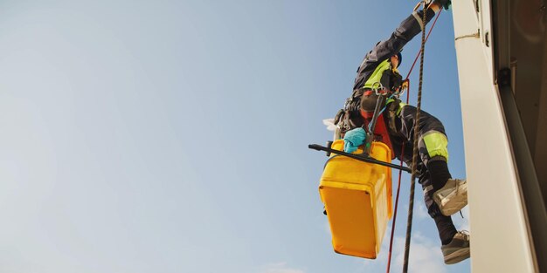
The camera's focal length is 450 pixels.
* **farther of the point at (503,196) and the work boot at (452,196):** work boot at (452,196)
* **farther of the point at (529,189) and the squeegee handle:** squeegee handle
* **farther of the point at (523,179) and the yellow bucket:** yellow bucket
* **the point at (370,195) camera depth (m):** 1.98
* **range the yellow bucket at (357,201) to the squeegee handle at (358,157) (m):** 0.21
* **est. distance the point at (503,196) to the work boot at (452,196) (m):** 0.73
